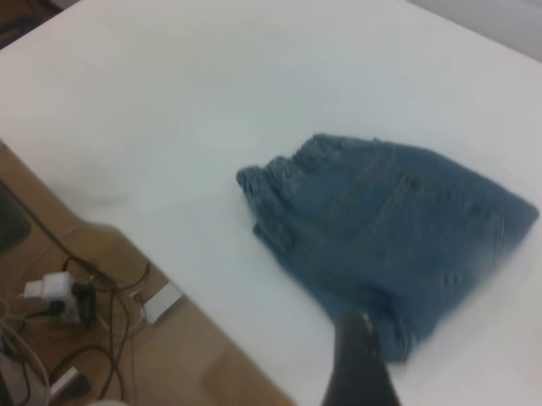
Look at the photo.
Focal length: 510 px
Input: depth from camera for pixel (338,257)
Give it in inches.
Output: 21.1 in
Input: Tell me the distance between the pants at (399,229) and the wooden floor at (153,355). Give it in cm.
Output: 107.2 cm
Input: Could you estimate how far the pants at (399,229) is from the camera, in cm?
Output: 55.3 cm
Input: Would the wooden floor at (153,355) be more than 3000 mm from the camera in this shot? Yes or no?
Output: no
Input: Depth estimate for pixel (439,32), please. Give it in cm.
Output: 77.5 cm
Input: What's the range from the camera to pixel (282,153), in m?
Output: 0.693 m
